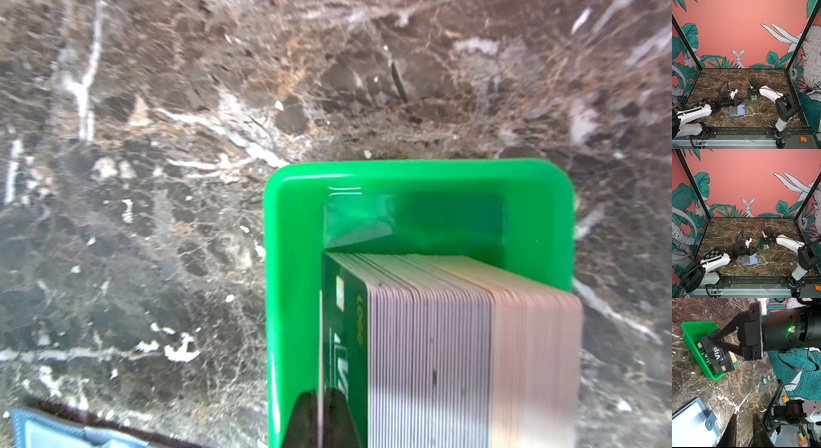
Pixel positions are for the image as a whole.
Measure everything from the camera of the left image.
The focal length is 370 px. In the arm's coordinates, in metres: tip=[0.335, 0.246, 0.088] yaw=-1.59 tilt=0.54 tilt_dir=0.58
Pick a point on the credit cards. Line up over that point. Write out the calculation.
Credit cards: at (448, 372)
Spot straight below the gripper: (344, 354)
Gap right in the image ≈ 0.033 m
Gap up in the image ≈ 0.003 m
Image right, in the arm's axes = (cos(yaw), sin(yaw)) = (cos(-1.59), sin(-1.59)) = (-0.019, -1.000)
Image up, in the arm's axes = (-sin(yaw), cos(yaw)) = (1.000, -0.019)
Move = gap right × image right + gap up × image up = 0.033 × (-0.019, -1.000) + 0.003 × (1.000, -0.019) = (0.002, -0.033) m
Target = tip + move = (0.335, 0.246) + (0.002, -0.033) = (0.337, 0.213) m
Length of the move = √(0.002² + (-0.033)²) = 0.033 m
Lined up to begin with (within 0.02 m)? 0.033 ≥ 0.02, so no
